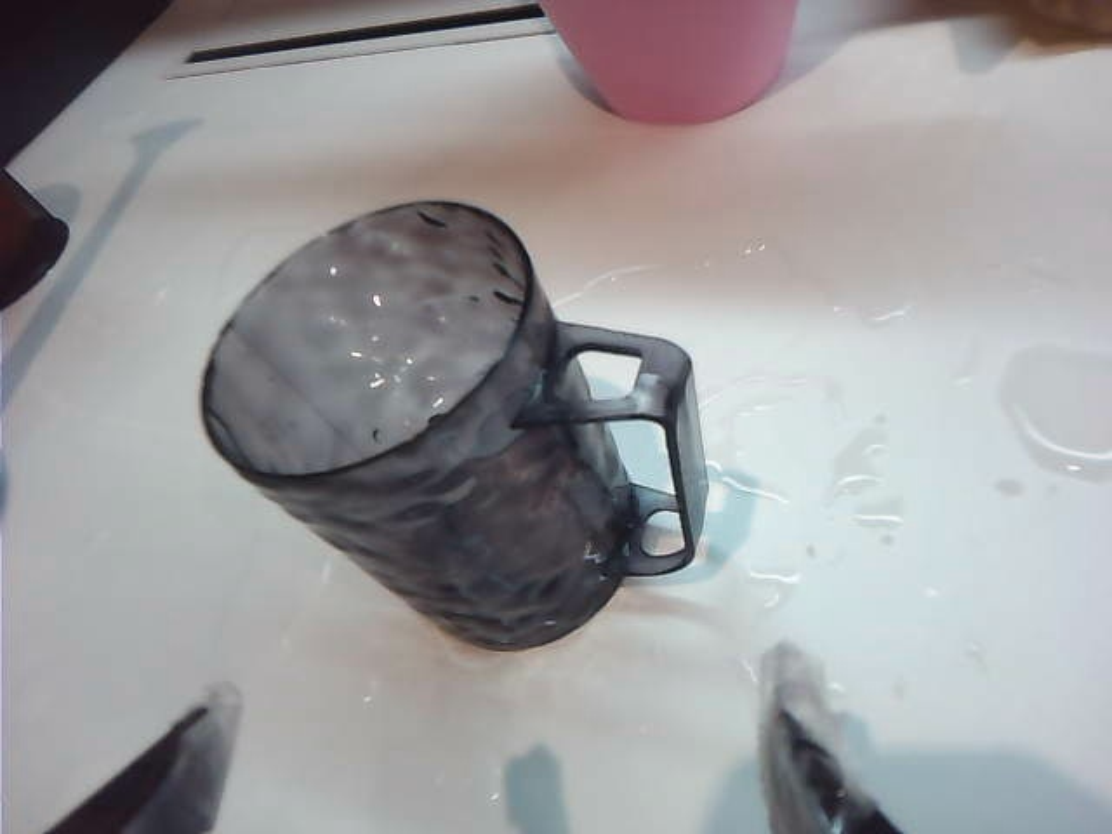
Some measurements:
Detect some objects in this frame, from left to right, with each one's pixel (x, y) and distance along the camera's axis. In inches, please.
- gray transparent plastic mug: [405, 384], 8.6 in
- pink plastic cup: [662, 61], 12.1 in

